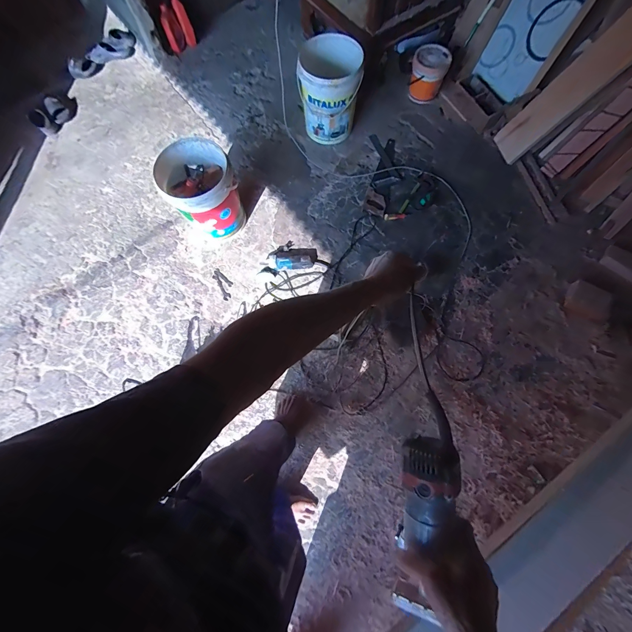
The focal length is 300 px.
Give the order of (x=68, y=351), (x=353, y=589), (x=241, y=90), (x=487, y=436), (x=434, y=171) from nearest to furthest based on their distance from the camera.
(x=353, y=589) → (x=487, y=436) → (x=68, y=351) → (x=434, y=171) → (x=241, y=90)

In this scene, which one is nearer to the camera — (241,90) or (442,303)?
(442,303)

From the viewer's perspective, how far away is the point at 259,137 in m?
1.707

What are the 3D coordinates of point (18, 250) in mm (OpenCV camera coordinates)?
(-1562, -342, 1572)

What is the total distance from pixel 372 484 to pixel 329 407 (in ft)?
1.104

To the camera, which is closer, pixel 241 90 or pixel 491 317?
pixel 491 317

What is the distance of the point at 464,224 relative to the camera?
4.981ft

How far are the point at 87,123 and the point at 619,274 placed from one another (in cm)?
289.9

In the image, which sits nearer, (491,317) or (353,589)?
(353,589)

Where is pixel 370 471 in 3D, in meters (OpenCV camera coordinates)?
(0.219, 0.628, 1.211)

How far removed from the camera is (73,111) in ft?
6.172

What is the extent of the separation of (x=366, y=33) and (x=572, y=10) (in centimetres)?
93.6

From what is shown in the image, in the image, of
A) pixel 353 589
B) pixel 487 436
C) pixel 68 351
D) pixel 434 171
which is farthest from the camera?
pixel 434 171

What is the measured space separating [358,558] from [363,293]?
3.811 ft

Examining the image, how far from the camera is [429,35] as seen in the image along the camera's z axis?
5.927 ft

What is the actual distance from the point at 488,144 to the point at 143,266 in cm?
194.6

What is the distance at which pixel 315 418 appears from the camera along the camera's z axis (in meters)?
1.268

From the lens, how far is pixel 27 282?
1427 mm

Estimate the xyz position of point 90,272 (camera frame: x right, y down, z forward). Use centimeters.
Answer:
(-112.1, -21.8, 148.4)

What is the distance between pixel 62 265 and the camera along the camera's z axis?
146.5 cm

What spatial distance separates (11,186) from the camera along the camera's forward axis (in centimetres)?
163.4

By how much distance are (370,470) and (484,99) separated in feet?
6.602

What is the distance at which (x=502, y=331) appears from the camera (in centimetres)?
135.1
